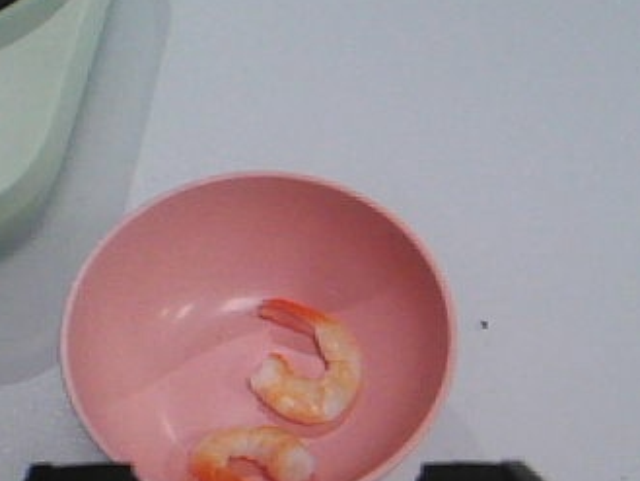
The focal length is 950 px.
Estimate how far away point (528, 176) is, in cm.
43.1
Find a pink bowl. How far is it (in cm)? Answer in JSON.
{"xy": [166, 337], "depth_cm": 36.5}
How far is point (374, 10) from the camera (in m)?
0.497
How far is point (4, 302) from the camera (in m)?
0.404
